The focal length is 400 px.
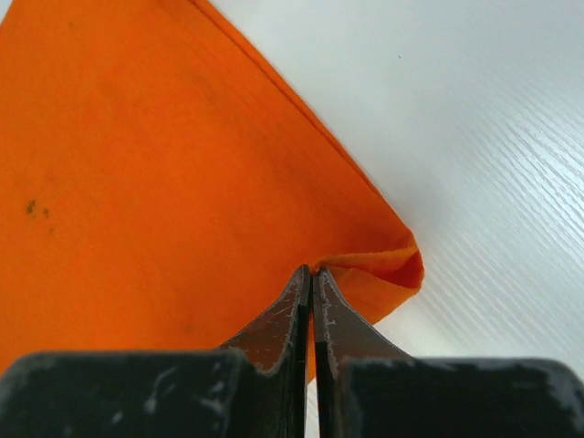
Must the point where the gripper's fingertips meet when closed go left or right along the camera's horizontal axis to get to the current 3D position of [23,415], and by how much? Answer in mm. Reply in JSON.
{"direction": "left", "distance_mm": 29}

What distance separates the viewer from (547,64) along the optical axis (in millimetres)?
182

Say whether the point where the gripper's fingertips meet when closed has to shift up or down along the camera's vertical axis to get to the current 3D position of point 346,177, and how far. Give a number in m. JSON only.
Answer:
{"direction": "up", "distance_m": 0.045}

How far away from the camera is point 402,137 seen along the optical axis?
0.697 ft

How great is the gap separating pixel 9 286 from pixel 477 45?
0.393 m

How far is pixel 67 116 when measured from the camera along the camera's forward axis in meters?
0.308

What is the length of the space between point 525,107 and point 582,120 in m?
0.027

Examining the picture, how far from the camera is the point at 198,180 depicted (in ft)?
0.873

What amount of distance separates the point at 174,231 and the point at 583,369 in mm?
253

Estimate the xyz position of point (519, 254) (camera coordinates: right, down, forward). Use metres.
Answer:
(0.117, 0.018, 0.193)

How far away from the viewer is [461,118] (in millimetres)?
200

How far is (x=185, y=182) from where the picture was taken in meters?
0.270

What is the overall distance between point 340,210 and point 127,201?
159 mm

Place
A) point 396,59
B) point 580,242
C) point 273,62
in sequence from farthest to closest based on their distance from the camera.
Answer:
point 273,62 → point 396,59 → point 580,242

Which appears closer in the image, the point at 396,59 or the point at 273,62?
the point at 396,59

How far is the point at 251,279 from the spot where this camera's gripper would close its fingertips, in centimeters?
11.4

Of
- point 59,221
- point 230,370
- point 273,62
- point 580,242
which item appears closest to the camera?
point 230,370

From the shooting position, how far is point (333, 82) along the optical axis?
22.6 centimetres

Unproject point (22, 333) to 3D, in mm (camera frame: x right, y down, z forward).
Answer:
(-225, 96, 345)

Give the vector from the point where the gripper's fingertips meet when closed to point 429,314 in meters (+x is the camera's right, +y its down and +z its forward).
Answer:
(0.068, 0.032, 0.065)

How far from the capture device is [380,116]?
0.216 meters

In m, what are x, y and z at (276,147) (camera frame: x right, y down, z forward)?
(-0.009, -0.044, 0.242)

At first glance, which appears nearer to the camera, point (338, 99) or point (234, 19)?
point (338, 99)

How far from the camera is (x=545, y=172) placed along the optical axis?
0.186 meters

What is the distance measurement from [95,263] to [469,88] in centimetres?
28.2

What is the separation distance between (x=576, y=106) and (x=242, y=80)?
18.4cm

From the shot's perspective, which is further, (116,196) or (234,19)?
(116,196)
